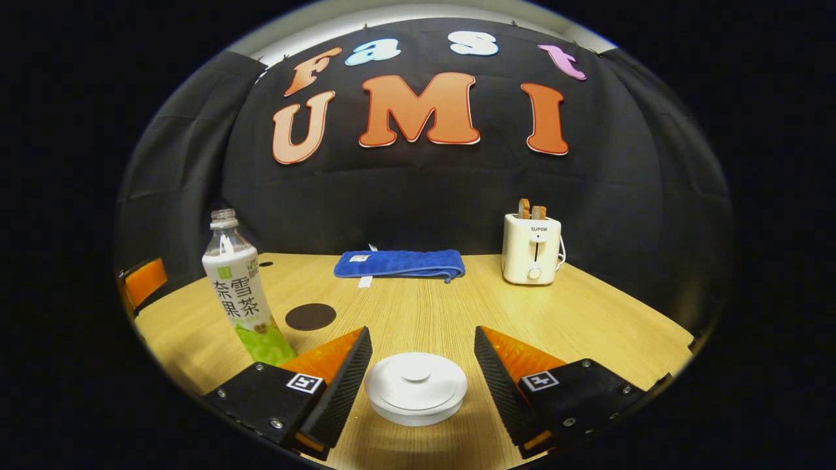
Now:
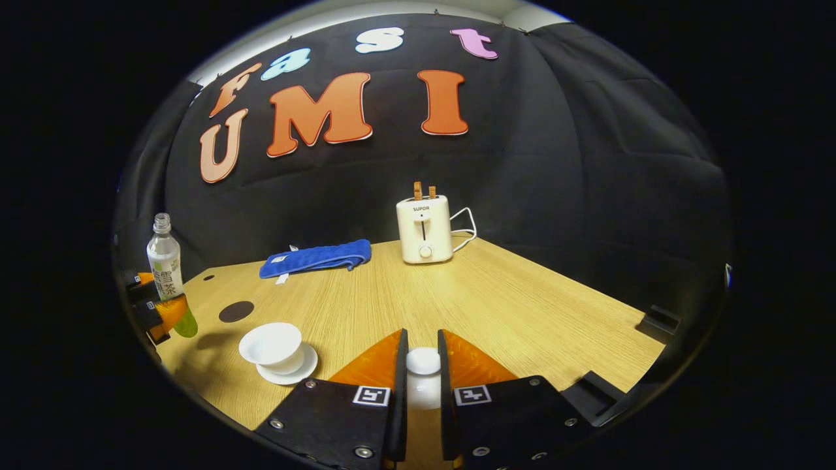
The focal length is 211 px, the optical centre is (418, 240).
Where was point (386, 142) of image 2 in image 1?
[491, 151]
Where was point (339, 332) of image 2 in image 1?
[465, 357]
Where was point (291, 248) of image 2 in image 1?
[370, 247]
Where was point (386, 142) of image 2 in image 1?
[490, 151]
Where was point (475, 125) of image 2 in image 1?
[574, 146]
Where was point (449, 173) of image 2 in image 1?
[547, 193]
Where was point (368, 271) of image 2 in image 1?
[469, 286]
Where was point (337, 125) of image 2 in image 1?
[442, 124]
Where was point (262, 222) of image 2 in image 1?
[342, 215]
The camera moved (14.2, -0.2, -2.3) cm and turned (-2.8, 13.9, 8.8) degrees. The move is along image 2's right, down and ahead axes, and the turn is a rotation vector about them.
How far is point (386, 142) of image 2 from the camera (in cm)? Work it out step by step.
Match in image 1: (490, 151)
Lens distortion: too large to triangulate
Estimated depth ~ 63.2 cm
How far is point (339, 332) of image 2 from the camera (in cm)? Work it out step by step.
Match in image 1: (465, 357)
Lens distortion: too large to triangulate
Estimated depth ~ 26.2 cm
